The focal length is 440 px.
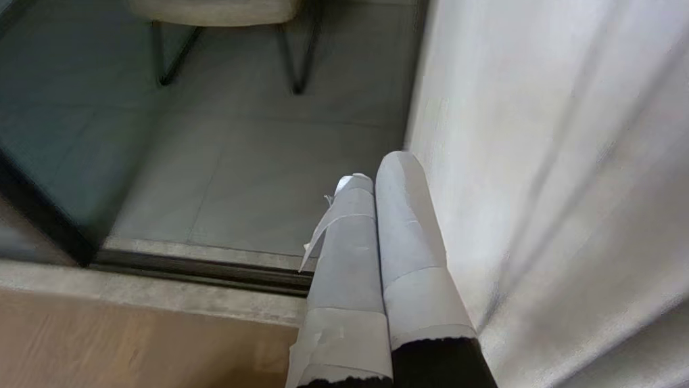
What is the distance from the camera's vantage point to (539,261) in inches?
20.14

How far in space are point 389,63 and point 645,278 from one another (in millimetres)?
1667

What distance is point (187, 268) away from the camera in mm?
1342

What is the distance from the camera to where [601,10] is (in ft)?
0.911

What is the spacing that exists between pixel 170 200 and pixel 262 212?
1.153ft

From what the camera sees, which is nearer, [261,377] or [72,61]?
[261,377]

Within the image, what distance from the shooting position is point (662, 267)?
36.2cm

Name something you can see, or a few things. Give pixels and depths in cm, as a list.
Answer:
- drawn-back curtains (580,171): 38.9 cm

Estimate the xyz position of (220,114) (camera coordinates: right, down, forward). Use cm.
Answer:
(-51.5, -32.5, 180.4)

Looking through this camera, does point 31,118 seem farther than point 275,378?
Yes

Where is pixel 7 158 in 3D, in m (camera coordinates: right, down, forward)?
(-0.834, -0.089, 1.055)

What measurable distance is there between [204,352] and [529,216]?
40.77 inches

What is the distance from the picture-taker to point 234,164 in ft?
5.414

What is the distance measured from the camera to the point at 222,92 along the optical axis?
6.155 feet

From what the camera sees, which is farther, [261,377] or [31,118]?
[31,118]

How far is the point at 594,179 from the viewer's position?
391 mm

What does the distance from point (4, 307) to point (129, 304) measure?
14.50 inches

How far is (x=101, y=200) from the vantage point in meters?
1.585
